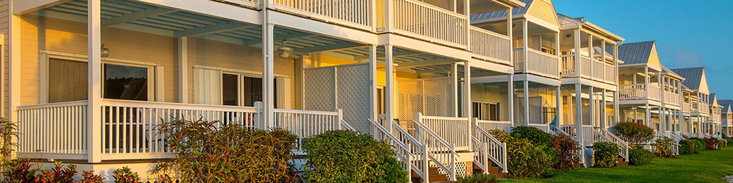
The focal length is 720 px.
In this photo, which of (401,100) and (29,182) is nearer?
(29,182)

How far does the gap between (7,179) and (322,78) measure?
7.80 metres

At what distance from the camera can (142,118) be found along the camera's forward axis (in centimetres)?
1119

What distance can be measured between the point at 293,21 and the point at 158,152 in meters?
3.87

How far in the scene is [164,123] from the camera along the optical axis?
447 inches

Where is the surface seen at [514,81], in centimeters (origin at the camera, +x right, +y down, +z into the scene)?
(537, -35, 2620)

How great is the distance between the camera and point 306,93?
17906mm

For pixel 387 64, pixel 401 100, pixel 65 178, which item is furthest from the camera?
pixel 401 100

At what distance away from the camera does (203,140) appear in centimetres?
1143

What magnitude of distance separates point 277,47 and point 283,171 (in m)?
5.26

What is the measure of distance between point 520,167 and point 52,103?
40.0 ft

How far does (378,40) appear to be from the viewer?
643 inches

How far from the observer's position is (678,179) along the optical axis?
65.4 ft

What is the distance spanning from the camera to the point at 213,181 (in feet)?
37.1

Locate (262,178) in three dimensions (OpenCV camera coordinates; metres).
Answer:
(-1.73, 1.45, 12.01)

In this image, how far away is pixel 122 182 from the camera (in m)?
10.5

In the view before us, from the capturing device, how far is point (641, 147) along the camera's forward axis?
2919 cm

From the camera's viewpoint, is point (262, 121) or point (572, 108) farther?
point (572, 108)

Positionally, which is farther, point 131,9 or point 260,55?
point 260,55

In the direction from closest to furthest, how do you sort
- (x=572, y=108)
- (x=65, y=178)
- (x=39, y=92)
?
(x=65, y=178) → (x=39, y=92) → (x=572, y=108)

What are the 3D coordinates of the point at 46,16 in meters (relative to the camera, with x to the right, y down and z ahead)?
(-5.66, -1.32, 12.72)

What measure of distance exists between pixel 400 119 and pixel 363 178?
8.38m

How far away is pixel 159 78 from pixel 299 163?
3.39m
